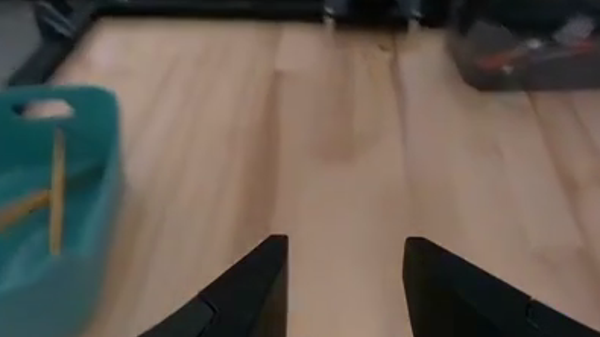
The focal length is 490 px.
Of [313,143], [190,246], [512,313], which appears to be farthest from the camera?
[313,143]

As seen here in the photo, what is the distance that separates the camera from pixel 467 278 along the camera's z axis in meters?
0.081

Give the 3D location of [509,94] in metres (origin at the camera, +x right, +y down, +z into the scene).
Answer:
(0.224, -0.079, 0.521)

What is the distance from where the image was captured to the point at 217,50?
23.26 inches

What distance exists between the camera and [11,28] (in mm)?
2429

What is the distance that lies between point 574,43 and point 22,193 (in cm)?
53.2

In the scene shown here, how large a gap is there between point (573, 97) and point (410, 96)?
0.568ft

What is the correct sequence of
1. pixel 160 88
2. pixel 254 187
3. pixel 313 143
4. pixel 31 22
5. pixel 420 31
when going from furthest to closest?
pixel 31 22, pixel 420 31, pixel 160 88, pixel 313 143, pixel 254 187

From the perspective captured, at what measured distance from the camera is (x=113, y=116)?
15.87 inches

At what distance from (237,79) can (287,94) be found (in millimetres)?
64

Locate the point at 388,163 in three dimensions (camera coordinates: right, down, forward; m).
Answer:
(0.080, -0.005, 0.443)

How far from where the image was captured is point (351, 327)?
32.5 centimetres

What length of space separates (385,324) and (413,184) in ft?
0.457

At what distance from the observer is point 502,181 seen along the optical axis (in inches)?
16.69

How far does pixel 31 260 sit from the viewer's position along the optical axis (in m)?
0.367

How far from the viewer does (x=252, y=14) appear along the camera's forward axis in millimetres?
647

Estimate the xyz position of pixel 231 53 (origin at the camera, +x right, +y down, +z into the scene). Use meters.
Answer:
(-0.081, -0.136, 0.587)

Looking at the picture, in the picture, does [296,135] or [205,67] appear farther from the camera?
[205,67]

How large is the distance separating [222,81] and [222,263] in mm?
246

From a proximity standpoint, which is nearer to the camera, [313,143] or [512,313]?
[512,313]

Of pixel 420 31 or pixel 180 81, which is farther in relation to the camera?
pixel 420 31

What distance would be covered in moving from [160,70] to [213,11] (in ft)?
0.449

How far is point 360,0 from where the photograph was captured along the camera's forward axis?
2.064 ft
